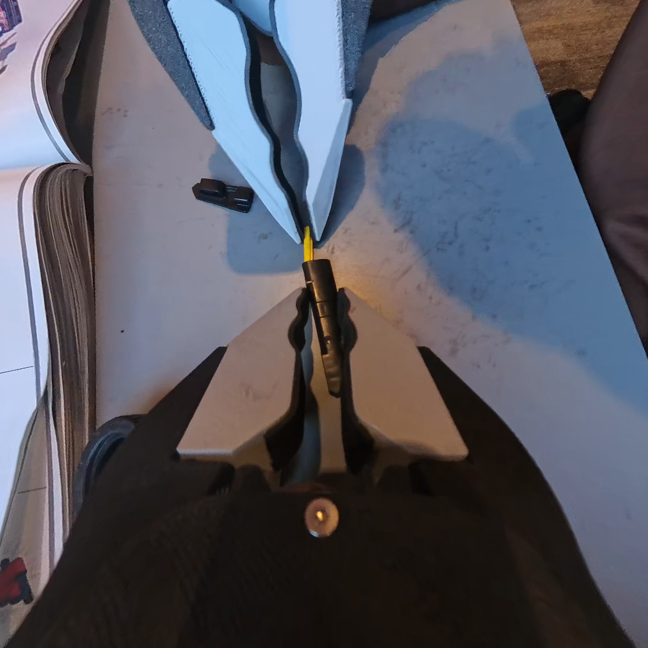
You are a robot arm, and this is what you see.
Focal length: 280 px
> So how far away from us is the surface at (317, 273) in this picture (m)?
About 0.150 meters
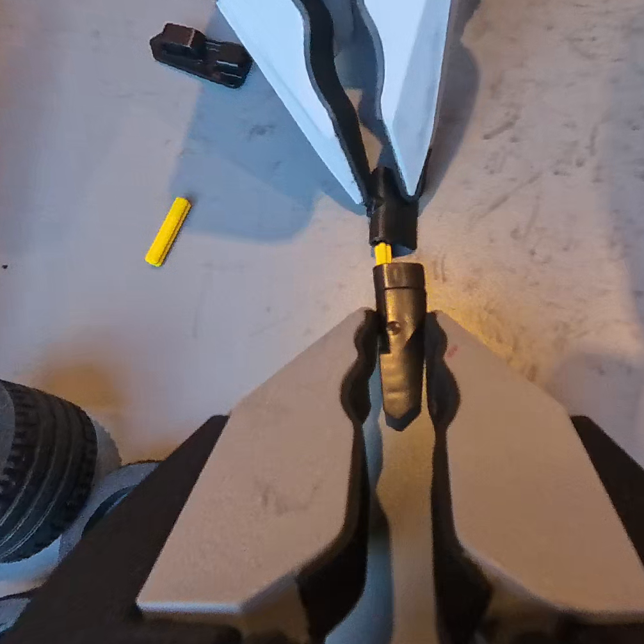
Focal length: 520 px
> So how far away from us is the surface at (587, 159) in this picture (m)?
About 0.158 meters
